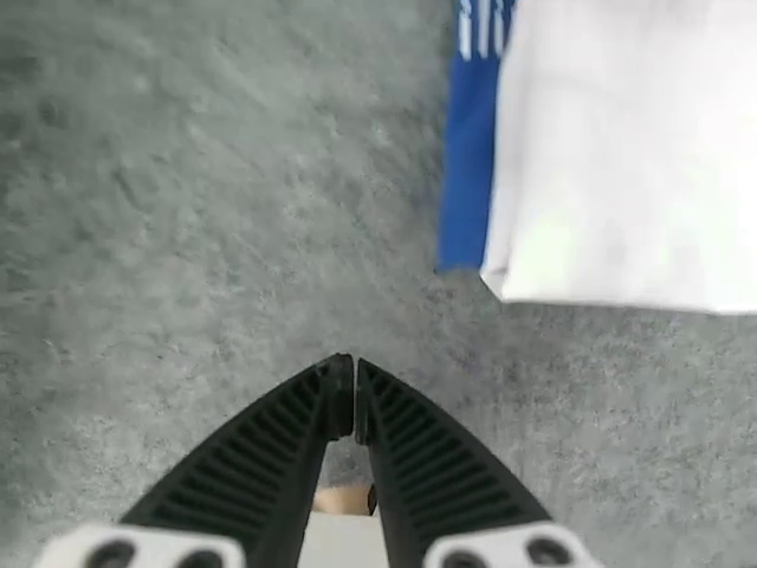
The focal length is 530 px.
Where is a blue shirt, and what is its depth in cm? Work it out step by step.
Location: (467, 166)
Edge pixels: (445, 132), (494, 136)
Apparent size = √((494 - 445)² + (136 - 132)²) = 49 px
Actual size ≈ 1.8 cm
Distance from the camera = focal length · actual size / apparent size = 530 · 1.8 / 49 = 19.5 cm
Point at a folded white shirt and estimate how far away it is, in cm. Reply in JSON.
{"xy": [627, 154], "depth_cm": 16.7}
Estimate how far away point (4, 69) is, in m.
0.21
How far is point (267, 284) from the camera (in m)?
0.23
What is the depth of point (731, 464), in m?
0.26
